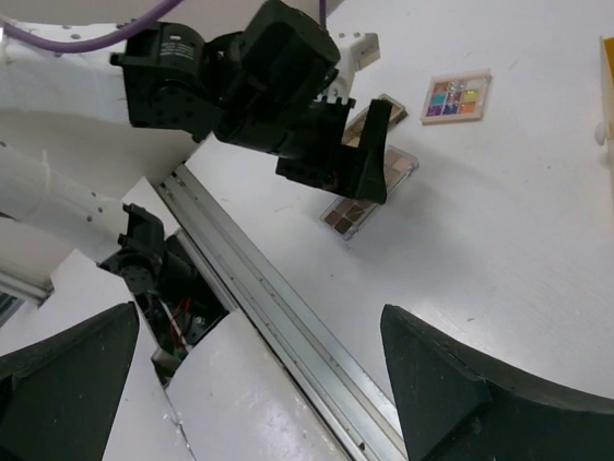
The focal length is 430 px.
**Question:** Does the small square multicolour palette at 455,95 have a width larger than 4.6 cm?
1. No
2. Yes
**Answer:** 2

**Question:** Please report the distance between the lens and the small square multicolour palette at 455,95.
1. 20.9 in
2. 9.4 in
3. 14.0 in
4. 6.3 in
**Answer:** 1

